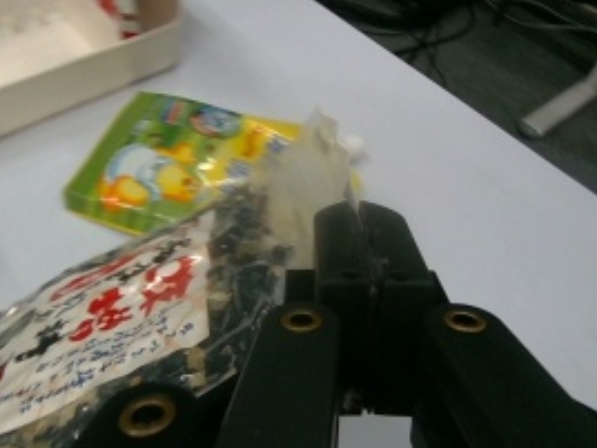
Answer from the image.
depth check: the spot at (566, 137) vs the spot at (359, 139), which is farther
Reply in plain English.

The spot at (566, 137), it's more distant.

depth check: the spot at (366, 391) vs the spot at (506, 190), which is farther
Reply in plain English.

The spot at (506, 190), it's more distant.

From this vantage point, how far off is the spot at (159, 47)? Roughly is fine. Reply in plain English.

It's about 17 in away.

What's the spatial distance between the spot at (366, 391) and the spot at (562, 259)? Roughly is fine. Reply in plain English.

They're about 14 in apart.

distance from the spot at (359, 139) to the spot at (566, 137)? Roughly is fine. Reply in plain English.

Looks like 51 in.

